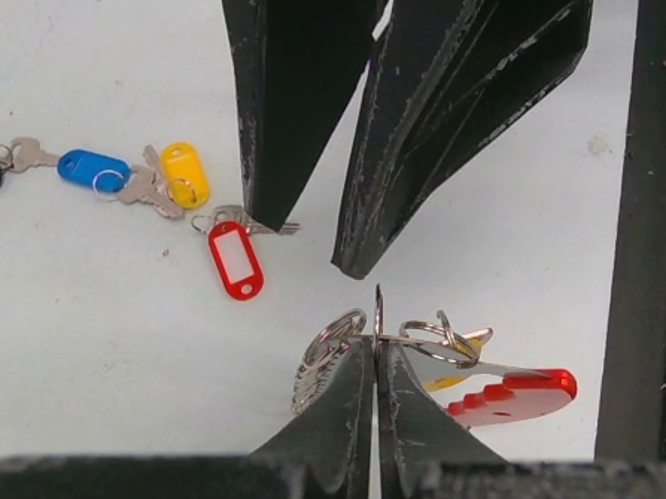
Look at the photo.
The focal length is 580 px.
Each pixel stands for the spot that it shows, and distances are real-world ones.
<question>Checking: how far is the point at (x=391, y=398) from the point at (x=316, y=87)?</question>
<answer>8.1 cm</answer>
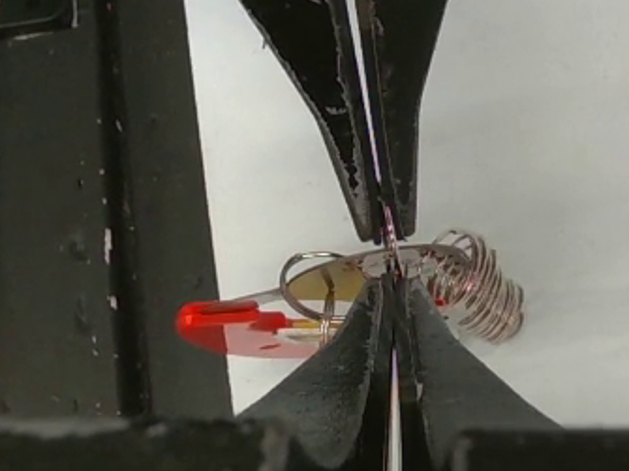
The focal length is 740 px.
<question>Checking: how far is the point at (x=76, y=301) from the point at (x=42, y=4)?</question>
<answer>14.1 cm</answer>
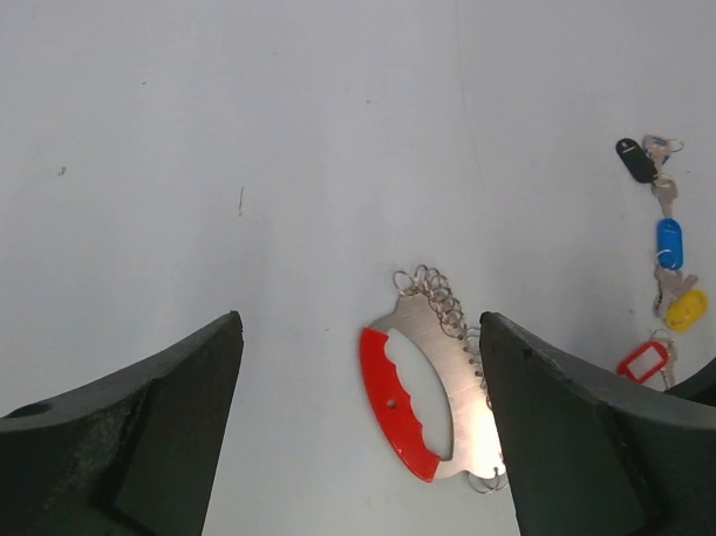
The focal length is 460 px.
<question>Checking: how far is the point at (x=279, y=420) from the point at (x=654, y=460)?</question>
<answer>28.9 cm</answer>
